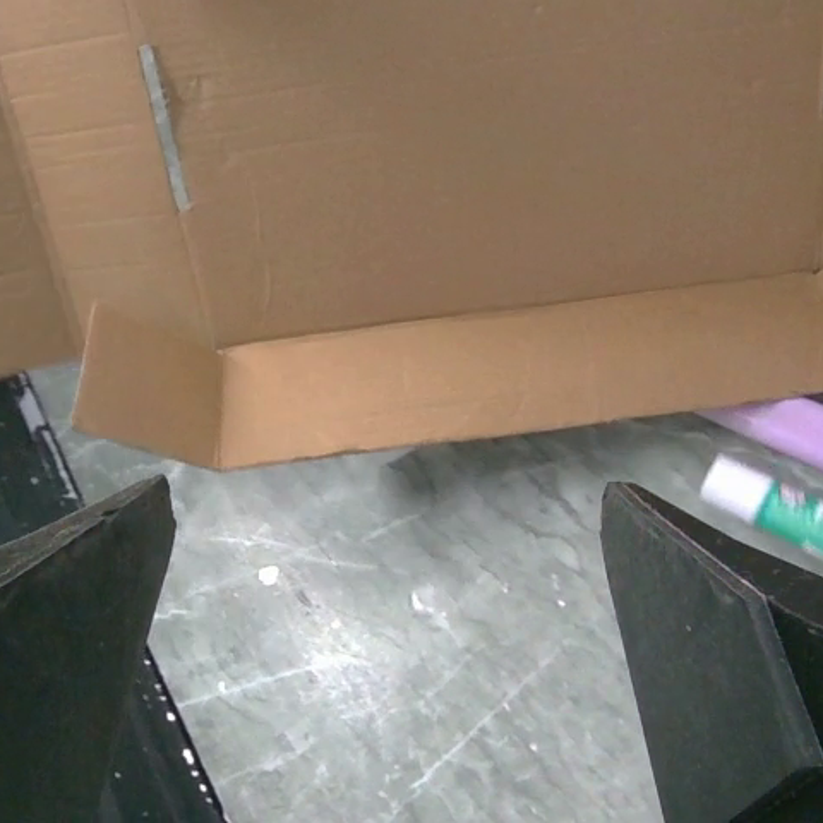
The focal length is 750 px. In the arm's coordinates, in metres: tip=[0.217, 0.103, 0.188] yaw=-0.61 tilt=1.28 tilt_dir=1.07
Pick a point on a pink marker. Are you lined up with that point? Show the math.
Pink marker: pixel (798, 427)
Spot straight below the gripper: (553, 612)
Offset right in the picture: about 0.102 m
Offset up in the picture: about 0.062 m
Picture right, in the arm's axes = (cos(yaw), sin(yaw)) = (cos(-0.61), sin(-0.61)) = (0.820, -0.573)
Picture up, in the arm's axes = (-sin(yaw), cos(yaw)) = (0.573, 0.820)
Move = offset right * picture right + offset up * picture up = 0.102 * (0.820, -0.573) + 0.062 * (0.573, 0.820) = (0.119, -0.008) m
New position = tip + move = (0.217, 0.103) + (0.119, -0.008) = (0.336, 0.095) m
Length of the move = sqrt(0.119^2 + (-0.008)^2) = 0.119 m
Lined up (within 0.02 m)? 0.119 >= 0.02, so no
